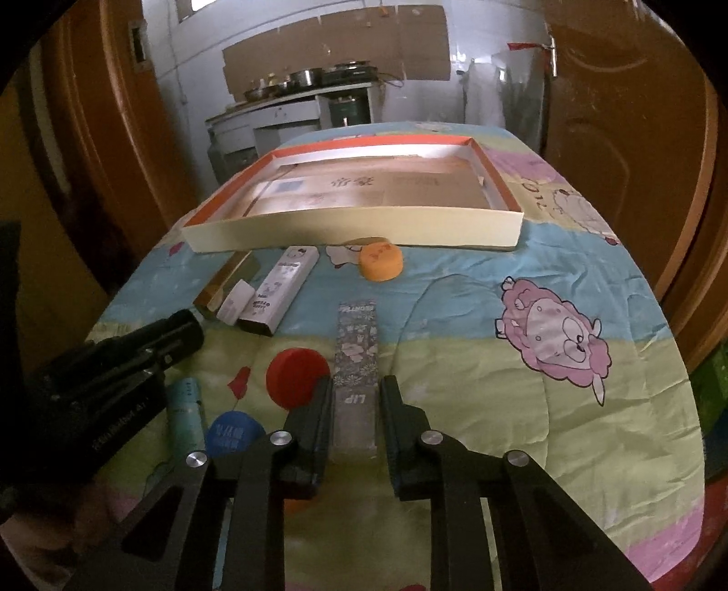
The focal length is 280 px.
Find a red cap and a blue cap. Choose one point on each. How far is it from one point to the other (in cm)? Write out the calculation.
Red cap: at (294, 372), depth: about 12.4 cm
Blue cap: at (233, 429), depth: about 11.2 cm
Difference in the image plane: about 3.9 cm
Depth difference = 12.4 - 11.2 = 1.2 cm
Total distance = sqrt(difference in the image plane^2 + depth difference^2) = sqrt(3.9^2 + 1.2^2) = 4.1 cm
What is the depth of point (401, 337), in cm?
15.0
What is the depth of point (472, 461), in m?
0.07
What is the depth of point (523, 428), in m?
0.10
